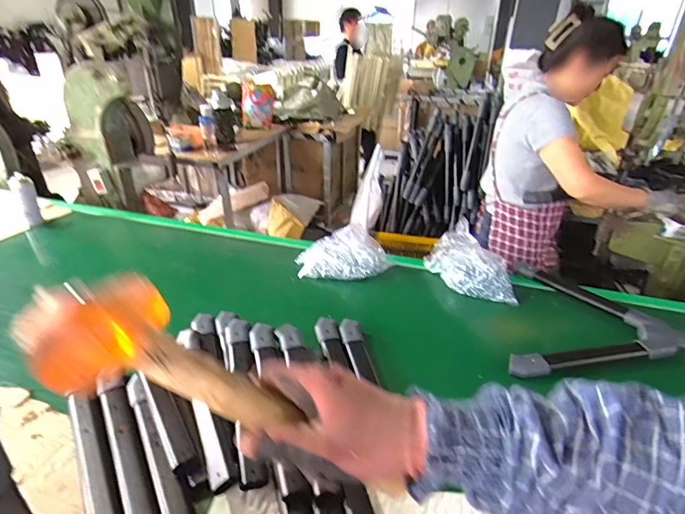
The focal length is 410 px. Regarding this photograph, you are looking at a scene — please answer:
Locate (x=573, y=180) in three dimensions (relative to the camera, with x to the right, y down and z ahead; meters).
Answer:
(0.662, -0.219, 1.186)

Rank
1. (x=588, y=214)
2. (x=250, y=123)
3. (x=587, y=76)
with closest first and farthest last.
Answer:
(x=587, y=76) < (x=588, y=214) < (x=250, y=123)

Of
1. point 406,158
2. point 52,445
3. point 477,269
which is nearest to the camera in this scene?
point 52,445

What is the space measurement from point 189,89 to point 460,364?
228.3 centimetres

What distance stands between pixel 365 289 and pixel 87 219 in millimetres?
1107

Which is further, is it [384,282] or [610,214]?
[610,214]

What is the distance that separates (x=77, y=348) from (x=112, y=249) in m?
1.539

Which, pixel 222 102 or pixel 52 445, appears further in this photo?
pixel 222 102

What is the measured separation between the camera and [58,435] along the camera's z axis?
2.443 feet

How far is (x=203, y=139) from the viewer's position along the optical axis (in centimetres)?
220.2

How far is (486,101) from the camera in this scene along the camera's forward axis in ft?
6.023

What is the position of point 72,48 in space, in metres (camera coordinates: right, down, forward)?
(-1.084, -0.837, 1.663)

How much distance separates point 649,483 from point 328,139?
2.692 meters

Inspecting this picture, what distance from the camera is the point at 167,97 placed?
5.500 ft

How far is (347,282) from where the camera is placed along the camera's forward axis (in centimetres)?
122.4

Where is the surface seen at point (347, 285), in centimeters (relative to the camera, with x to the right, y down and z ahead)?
(1.4, 8.4, 123.2)

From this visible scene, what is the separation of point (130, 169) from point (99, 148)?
0.142 meters

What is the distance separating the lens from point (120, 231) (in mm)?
1575

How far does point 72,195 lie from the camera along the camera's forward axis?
7.404ft

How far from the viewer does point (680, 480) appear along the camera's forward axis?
0.267 meters

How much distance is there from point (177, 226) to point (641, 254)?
162.8 cm

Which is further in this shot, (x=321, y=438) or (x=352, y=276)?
(x=352, y=276)

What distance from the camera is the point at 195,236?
4.910 ft
